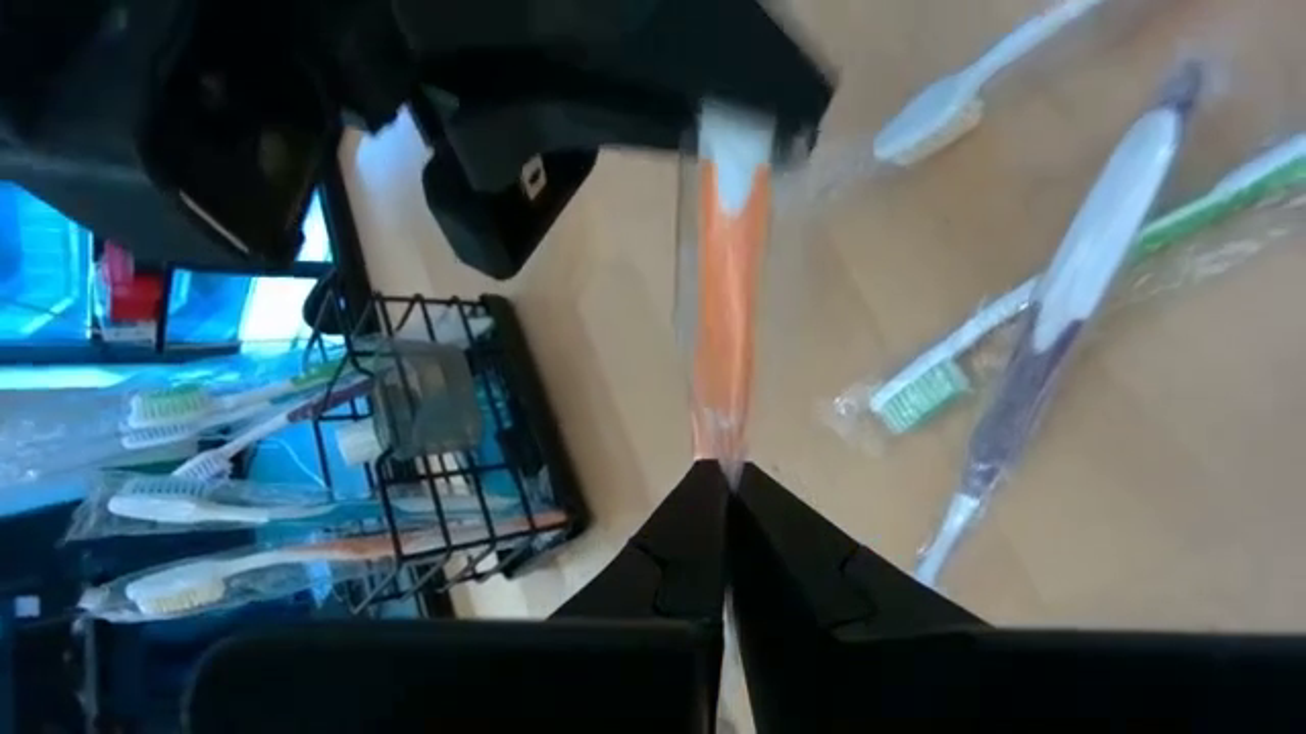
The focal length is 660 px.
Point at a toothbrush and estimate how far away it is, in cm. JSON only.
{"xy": [1090, 257], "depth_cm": 16.2}
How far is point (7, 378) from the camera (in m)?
2.44
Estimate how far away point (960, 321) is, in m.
0.20
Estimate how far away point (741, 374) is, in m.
0.11
